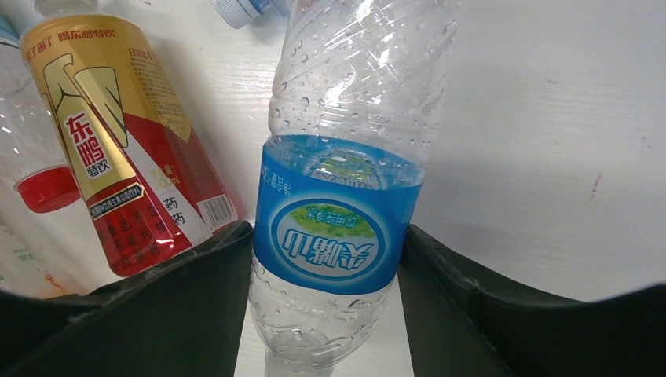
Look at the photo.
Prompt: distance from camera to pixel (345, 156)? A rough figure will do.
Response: Maybe 105 mm.

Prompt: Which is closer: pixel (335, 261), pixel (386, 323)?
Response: The closer one is pixel (335, 261).

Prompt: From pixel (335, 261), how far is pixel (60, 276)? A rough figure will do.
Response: Approximately 270 mm.

